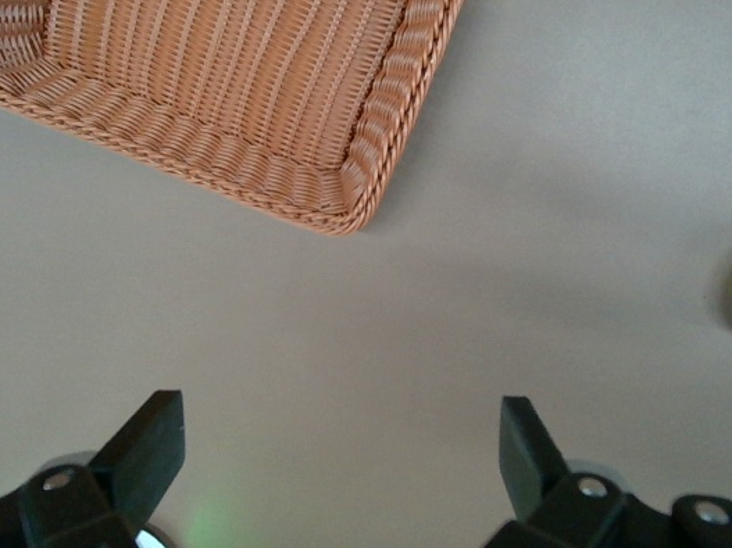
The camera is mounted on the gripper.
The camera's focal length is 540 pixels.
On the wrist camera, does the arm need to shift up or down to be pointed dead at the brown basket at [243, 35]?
It has to go up to point at the brown basket at [243, 35].
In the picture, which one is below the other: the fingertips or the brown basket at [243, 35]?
In the picture, the fingertips are below the brown basket at [243, 35].
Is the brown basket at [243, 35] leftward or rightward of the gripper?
Left, no doubt.
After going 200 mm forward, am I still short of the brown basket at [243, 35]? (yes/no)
yes
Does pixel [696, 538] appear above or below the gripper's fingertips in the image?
Pixel [696, 538] appears below the gripper's fingertips in the image.
